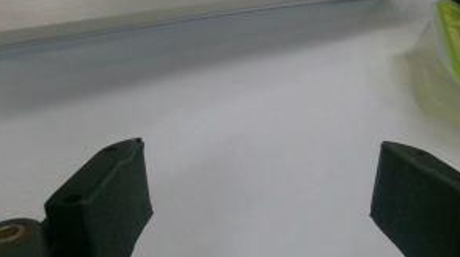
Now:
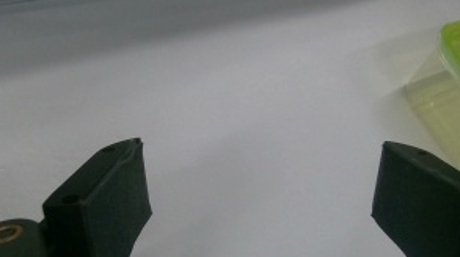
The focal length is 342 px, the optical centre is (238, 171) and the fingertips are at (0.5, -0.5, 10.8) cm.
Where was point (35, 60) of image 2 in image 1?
[57, 95]
